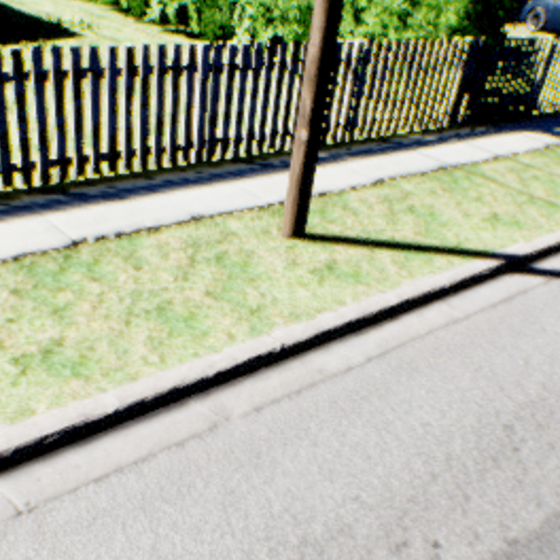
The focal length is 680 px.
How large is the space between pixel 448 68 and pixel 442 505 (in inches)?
341

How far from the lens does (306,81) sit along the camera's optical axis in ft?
19.8

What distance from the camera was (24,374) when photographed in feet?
13.4

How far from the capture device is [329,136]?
10.4m

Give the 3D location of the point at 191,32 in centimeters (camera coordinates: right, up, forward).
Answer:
(-204, 537, 1680)

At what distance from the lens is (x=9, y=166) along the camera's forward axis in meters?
6.76

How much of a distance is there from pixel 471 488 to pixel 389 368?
129cm

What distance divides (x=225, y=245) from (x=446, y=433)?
279 centimetres

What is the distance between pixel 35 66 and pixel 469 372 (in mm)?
4727

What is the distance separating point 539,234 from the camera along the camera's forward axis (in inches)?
299

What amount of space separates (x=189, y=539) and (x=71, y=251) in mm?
3184

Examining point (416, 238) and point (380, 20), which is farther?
point (380, 20)

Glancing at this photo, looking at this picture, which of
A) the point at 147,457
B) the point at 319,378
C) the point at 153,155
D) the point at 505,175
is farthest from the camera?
the point at 505,175

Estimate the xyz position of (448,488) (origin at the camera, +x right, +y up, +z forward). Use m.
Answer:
(0.98, -1.23, 3.84)

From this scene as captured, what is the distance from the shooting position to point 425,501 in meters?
3.71

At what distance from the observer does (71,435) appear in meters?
3.75

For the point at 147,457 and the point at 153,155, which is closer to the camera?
the point at 147,457

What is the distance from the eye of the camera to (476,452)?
419 centimetres

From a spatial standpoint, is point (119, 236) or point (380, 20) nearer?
point (119, 236)

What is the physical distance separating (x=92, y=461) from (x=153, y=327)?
1340mm

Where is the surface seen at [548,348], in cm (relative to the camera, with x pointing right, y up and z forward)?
(216, -60, 556)

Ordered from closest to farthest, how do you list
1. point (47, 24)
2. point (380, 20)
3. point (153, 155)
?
point (153, 155), point (380, 20), point (47, 24)

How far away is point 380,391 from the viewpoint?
4.67 m
